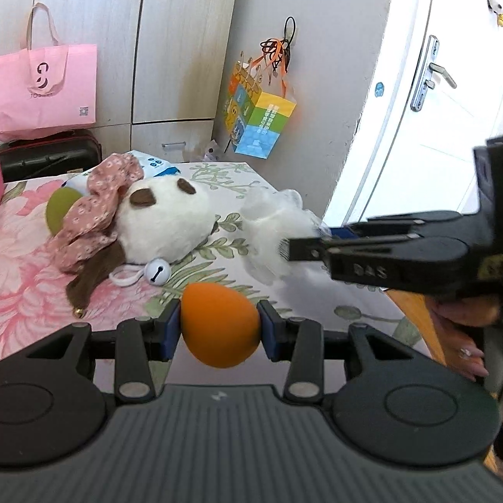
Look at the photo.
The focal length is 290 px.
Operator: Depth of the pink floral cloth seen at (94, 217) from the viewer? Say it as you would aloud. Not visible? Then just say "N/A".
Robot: Eight inches.
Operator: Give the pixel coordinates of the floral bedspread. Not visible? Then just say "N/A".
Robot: (21, 279)
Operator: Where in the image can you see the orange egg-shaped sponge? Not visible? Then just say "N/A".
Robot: (219, 331)
